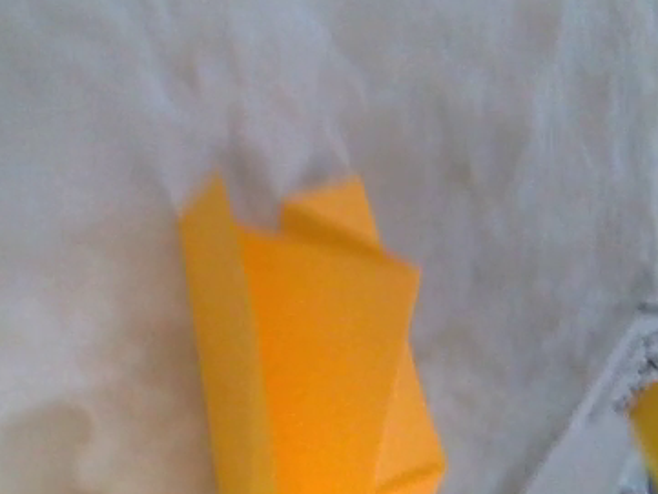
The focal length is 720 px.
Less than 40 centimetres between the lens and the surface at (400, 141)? Yes
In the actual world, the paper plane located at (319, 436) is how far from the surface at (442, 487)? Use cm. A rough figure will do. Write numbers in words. Fourteen centimetres
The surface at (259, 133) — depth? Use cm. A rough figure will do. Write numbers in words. Twenty-two centimetres
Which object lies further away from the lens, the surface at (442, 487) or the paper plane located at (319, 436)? The surface at (442, 487)
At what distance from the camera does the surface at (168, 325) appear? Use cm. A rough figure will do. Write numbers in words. Nineteen centimetres
